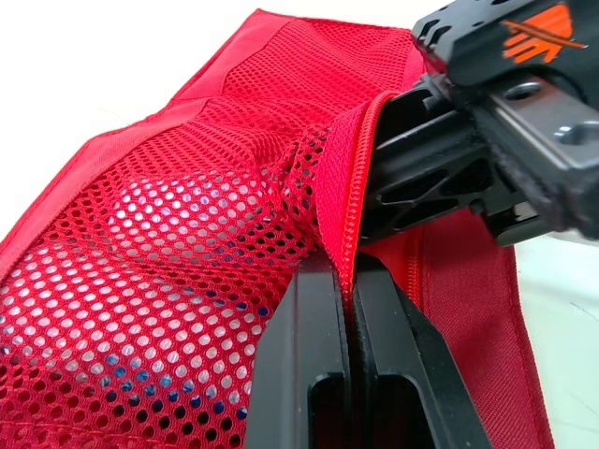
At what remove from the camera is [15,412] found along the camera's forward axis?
0.286 ft

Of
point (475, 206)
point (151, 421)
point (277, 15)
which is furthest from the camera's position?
point (277, 15)

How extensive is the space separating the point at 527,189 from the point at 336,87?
14.3 cm

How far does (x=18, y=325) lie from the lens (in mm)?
100

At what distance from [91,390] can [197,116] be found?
0.407ft

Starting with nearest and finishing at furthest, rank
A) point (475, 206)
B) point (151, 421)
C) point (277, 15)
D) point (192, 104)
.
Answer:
1. point (151, 421)
2. point (475, 206)
3. point (192, 104)
4. point (277, 15)

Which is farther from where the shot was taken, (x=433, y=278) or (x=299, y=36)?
(x=299, y=36)

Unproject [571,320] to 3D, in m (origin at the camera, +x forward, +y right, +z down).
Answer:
(0.125, 0.094, 0.033)

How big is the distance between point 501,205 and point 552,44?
0.049 meters

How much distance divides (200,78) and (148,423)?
0.586 ft

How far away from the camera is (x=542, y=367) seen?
0.387ft

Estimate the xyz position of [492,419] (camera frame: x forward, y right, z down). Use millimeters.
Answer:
(101, 53, 54)

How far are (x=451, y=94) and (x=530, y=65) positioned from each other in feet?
0.065

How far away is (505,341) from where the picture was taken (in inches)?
4.54

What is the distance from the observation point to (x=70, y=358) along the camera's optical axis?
0.093m

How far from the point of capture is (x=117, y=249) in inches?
4.50

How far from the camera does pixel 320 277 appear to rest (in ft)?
0.237

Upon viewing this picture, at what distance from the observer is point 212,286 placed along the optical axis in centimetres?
10.3

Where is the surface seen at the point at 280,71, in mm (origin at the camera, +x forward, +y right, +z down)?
(205, -11, -86)

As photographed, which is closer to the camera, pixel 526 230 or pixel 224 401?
pixel 224 401

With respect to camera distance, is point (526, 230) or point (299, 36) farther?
point (299, 36)

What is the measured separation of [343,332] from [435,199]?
55 millimetres

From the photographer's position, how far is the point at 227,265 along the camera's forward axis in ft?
0.353
